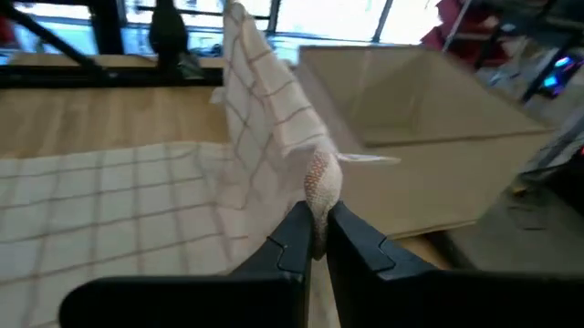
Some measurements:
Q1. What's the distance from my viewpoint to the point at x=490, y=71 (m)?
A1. 2.813 meters

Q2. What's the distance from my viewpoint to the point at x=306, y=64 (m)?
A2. 0.484 meters

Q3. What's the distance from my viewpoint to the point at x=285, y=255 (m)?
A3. 0.065 meters

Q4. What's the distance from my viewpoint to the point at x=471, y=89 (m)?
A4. 0.503 meters

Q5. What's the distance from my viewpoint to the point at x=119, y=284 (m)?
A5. 0.034 meters

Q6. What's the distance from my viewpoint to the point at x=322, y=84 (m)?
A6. 0.433 meters

